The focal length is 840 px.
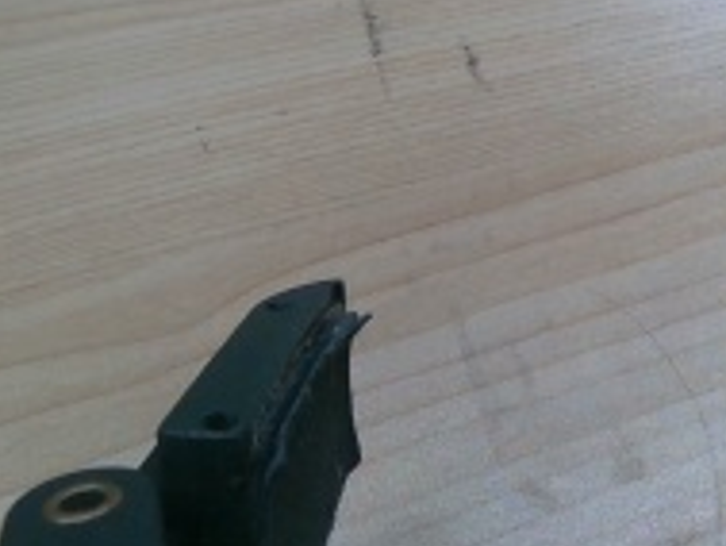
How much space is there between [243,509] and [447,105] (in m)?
0.134

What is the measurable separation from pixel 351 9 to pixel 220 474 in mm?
162

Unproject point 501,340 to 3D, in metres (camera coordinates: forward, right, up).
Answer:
(0.156, 0.027, -0.013)

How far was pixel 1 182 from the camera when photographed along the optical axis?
0.197 meters

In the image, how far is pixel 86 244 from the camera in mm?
184

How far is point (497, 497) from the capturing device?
0.460 feet

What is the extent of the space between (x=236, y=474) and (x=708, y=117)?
0.477 feet

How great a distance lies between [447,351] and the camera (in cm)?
15.7

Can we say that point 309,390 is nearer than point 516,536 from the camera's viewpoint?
Yes

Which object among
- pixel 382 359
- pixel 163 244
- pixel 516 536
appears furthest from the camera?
pixel 163 244

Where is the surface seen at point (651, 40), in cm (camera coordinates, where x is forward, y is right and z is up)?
(19.1, 6.8, 5.5)

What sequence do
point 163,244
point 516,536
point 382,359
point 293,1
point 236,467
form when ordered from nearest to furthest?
point 236,467, point 516,536, point 382,359, point 163,244, point 293,1

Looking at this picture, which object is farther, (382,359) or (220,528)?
(382,359)

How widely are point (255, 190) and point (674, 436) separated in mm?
101

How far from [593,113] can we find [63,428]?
0.412 ft

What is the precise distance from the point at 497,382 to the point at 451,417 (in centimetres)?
1.1

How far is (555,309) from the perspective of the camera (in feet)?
0.517

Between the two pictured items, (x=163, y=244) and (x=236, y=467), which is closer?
(x=236, y=467)

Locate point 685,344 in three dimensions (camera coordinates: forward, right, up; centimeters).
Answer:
(14.9, 6.0, -1.3)

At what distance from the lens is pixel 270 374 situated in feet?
0.267

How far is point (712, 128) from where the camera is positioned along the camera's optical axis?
0.175 m

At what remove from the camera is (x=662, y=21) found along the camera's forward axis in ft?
0.637

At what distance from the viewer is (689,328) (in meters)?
0.150
